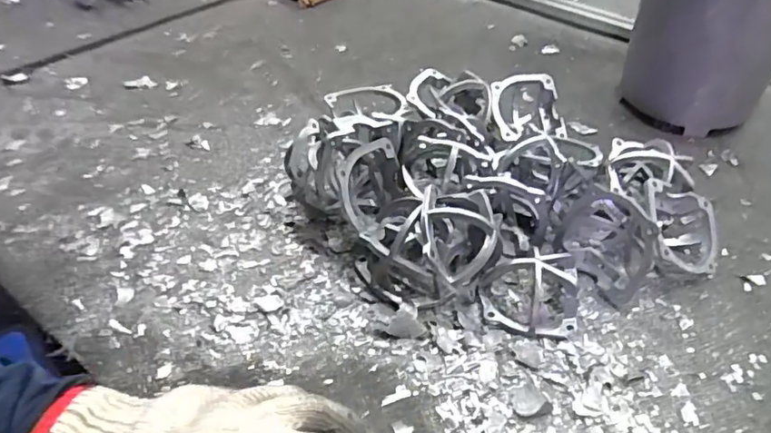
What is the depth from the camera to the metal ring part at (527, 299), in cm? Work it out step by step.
Opposite edges: (477, 292), (578, 292)
Actual size across the line of sight: about 8.0 cm
Apparent size = 578 - 477 = 101 px
Focal length: about 540 px
Depth = focal length * actual size / apparent size = 540 * 8.0 / 101 = 42.8 cm
